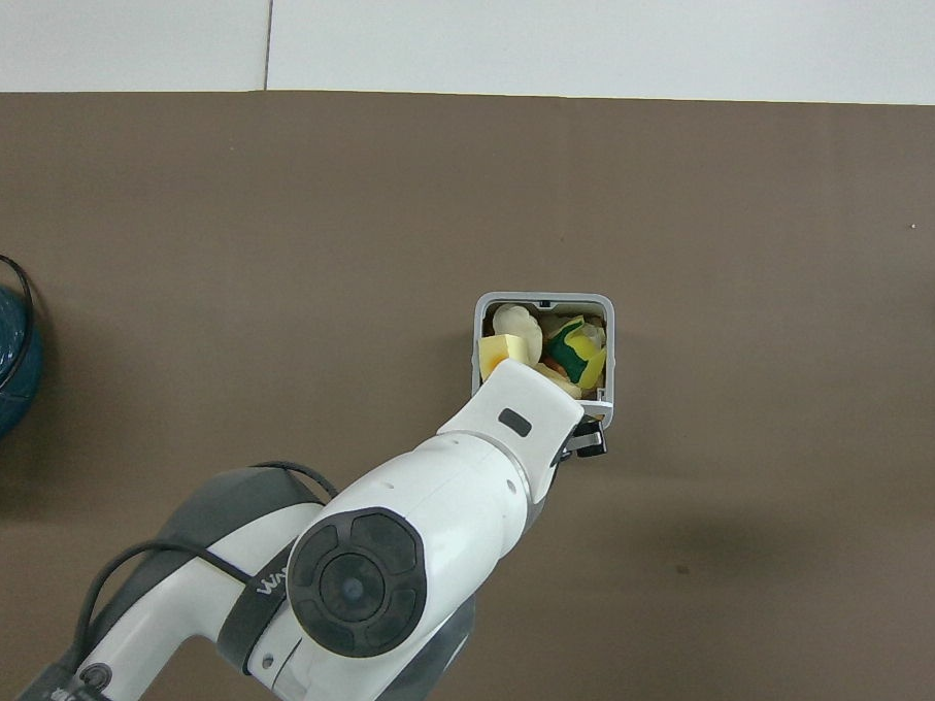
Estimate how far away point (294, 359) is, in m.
0.882
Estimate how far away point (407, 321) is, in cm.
88.9
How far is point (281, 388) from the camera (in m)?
0.870
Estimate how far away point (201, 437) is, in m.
0.858
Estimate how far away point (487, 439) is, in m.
0.453
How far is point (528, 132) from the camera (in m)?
0.926
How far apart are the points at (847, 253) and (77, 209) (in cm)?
98.4
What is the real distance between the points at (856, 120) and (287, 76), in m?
0.751
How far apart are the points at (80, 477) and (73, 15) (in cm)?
61.7
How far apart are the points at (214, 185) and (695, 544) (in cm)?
75.6
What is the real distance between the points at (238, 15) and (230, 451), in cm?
58.1
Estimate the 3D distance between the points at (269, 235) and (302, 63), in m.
0.240
